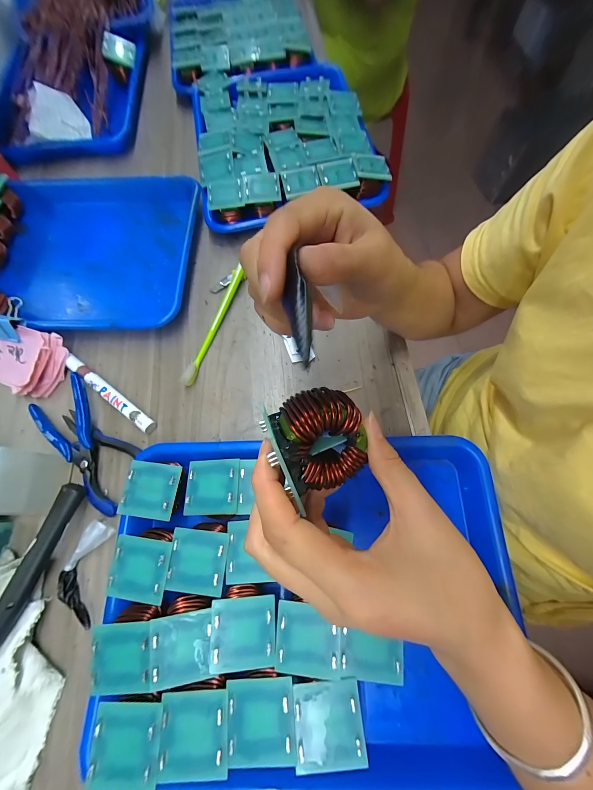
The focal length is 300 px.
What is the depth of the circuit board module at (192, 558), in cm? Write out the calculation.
Edge pixels: (202, 530), (192, 594)
Physical span across the view ~ 5.4 cm
Span in the image = sqrt((202 - 192)**2 + (594 - 530)**2) = 65 px
Distance = focal length * physical span / span in the image = 300 * 5.4 / 65 = 24.9 cm
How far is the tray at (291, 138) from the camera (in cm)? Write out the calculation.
Edge pixels: (202, 195), (388, 166)
Physical span across the view ~ 27.9 cm
Span in the image = sqrt((388 - 202)**2 + (195 - 166)**2) = 188 px
Distance = focal length * physical span / span in the image = 300 * 27.9 / 188 = 44.5 cm
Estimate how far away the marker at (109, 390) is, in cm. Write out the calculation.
Edge pixels: (66, 359), (153, 430)
Physical span across the view ~ 12.7 cm
Span in the image = sqrt((153 - 66)**2 + (430 - 359)**2) = 112 px
Distance = focal length * physical span / span in the image = 300 * 12.7 / 112 = 34.0 cm
